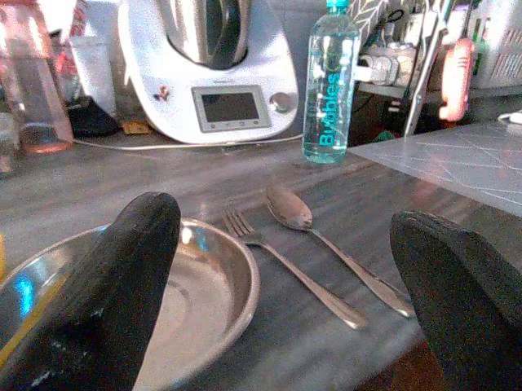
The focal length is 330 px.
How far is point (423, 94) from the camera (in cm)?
66.3
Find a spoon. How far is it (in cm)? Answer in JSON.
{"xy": [289, 209], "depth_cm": 34.6}
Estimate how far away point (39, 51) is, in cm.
49.5
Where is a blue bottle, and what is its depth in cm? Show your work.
Position in the image: (334, 42)
Edges: (308, 79), (353, 83)
Apparent size = sqrt((353 - 308)**2 + (83 - 79)**2) = 45 px
Physical size ~ 6.4 cm
Distance = focal length * physical size / apparent size = 330 * 6.4 / 45 = 46.9 cm
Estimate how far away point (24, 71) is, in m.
0.489
